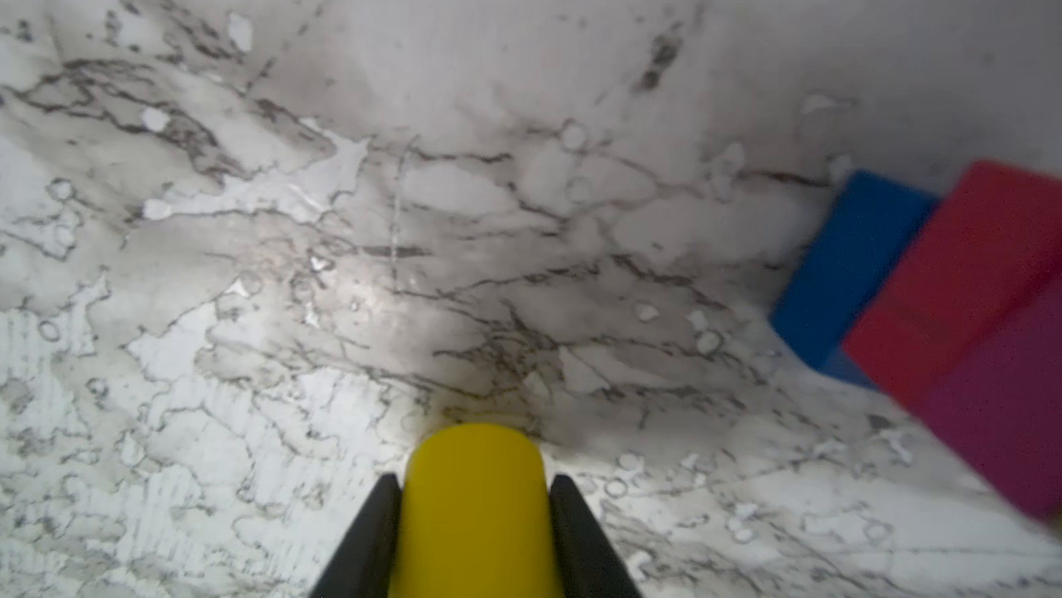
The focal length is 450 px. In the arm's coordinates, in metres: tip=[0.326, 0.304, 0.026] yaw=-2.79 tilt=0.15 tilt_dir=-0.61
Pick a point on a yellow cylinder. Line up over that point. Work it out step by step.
Yellow cylinder: pixel (474, 554)
Going straight down, the gripper lands at: (474, 501)
Gap right in the image ≈ 0.002 m
Gap up in the image ≈ 0.009 m, ignoring height (the point only appears below the landing spot because of the viewpoint)
Image right, in the arm's axes = (cos(yaw), sin(yaw)) = (cos(-2.79), sin(-2.79)) = (-0.939, -0.344)
Image up, in the arm's axes = (-sin(yaw), cos(yaw)) = (0.344, -0.939)
Move = gap right × image right + gap up × image up = 0.002 × (-0.939, -0.344) + 0.009 × (0.344, -0.939) = (0.001, -0.009) m
Goal = tip + move = (0.326, 0.304) + (0.001, -0.009) = (0.327, 0.295) m
Distance to move = √(0.001² + (-0.009)²) = 0.009 m
Lined up before the move (within 0.02 m)? 0.009 < 0.02, so yes
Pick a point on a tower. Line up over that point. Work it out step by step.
Tower: pixel (1000, 303)
Going straight down, the gripper lands at: (474, 501)
Gap right in the image ≈ 0.064 m
Gap up in the image ≈ 0.054 m
Image right, in the arm's axes = (cos(yaw), sin(yaw)) = (cos(-2.79), sin(-2.79)) = (-0.939, -0.344)
Image up, in the arm's axes = (-sin(yaw), cos(yaw)) = (0.344, -0.939)
Move = gap right × image right + gap up × image up = 0.064 × (-0.939, -0.344) + 0.054 × (0.344, -0.939) = (-0.042, -0.073) m
Goal = tip + move = (0.326, 0.304) + (-0.042, -0.073) = (0.284, 0.231) m
Distance to move = √((-0.042)² + (-0.073)²) = 0.084 m
Lined up before the move (within 0.02 m)? 0.084 ≥ 0.02, so no
